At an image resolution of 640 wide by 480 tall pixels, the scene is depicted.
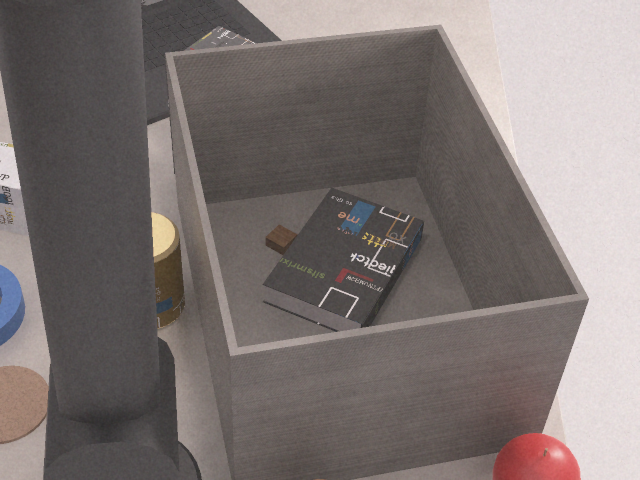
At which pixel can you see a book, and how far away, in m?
(343, 262), 1.121 m

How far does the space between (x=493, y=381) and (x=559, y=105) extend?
1881 mm

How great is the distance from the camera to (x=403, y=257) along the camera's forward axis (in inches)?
44.63

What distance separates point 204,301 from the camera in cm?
99.3

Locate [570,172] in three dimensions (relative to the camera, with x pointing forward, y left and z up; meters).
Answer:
(2.484, -0.607, 0.163)

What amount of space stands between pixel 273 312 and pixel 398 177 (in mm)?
263

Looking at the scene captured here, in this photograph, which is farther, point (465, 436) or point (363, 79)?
point (363, 79)

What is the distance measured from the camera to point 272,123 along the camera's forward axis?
1152mm

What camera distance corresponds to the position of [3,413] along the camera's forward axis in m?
1.002

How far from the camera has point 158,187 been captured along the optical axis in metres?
1.238

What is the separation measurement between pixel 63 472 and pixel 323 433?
0.762 feet

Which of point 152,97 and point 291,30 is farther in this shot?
point 291,30

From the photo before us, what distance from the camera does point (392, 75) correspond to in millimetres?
1142

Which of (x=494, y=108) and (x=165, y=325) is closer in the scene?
(x=165, y=325)

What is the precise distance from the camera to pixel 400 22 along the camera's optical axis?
4.926 ft

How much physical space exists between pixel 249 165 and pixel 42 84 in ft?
2.123

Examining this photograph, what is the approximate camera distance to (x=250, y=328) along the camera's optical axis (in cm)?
108.9

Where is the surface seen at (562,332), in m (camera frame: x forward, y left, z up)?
(0.874, -0.207, -0.079)
